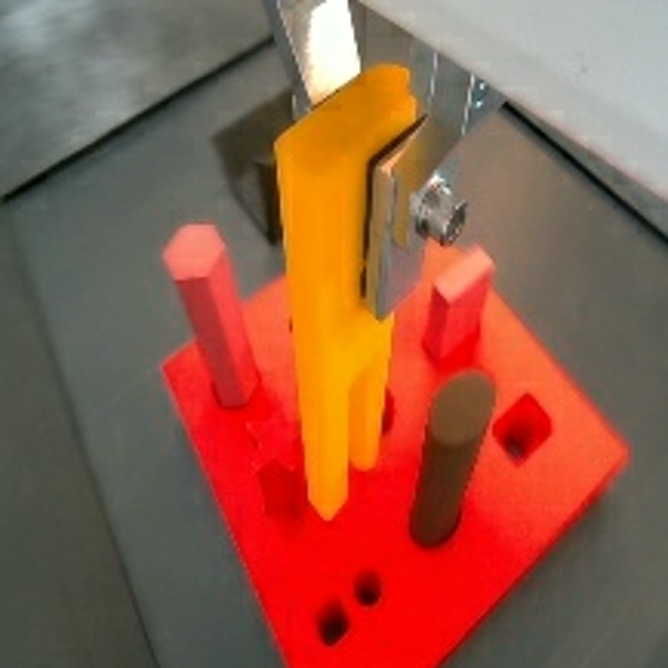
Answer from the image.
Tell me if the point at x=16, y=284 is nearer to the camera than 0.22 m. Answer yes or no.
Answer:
No
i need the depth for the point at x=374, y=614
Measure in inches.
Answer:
10.5 in
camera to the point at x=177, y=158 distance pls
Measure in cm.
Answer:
53.1 cm
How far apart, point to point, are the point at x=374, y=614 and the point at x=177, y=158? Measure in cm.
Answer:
42.1 cm
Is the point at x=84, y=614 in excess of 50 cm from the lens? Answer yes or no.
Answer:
No
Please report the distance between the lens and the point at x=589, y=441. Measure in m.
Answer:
0.304 m
